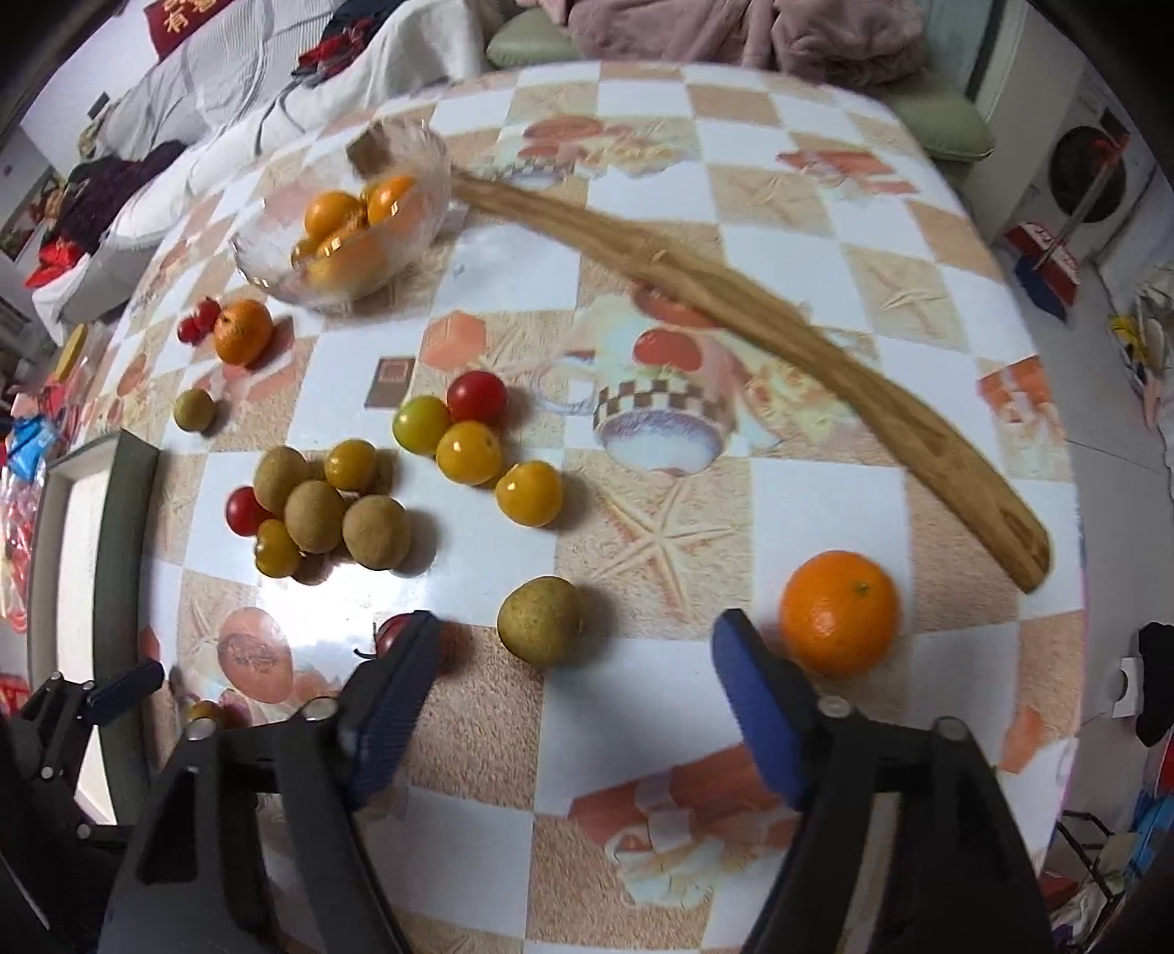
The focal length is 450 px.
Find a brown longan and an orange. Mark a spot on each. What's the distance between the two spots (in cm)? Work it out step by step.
Brown longan: at (541, 620), depth ≈ 12.1 cm
Orange: at (838, 610), depth ≈ 10.7 cm
Difference in the image plane ≈ 8.2 cm
Depth difference = 12.1 − 10.7 = 1.4 cm
Total distance = √(difference in the image plane² + depth difference²) = √(8.2² + 1.4²) = 8.3 cm
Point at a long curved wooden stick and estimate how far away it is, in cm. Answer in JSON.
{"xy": [735, 309], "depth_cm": 15.6}
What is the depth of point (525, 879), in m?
0.12
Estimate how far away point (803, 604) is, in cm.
11.6
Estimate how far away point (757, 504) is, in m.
0.14
